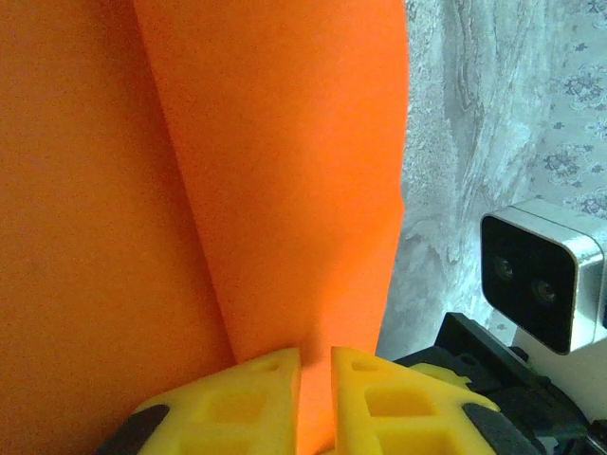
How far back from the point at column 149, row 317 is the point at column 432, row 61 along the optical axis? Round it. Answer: ~7cm
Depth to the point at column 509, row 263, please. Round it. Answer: ~13cm
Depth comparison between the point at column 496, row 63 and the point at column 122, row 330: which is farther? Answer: The point at column 496, row 63
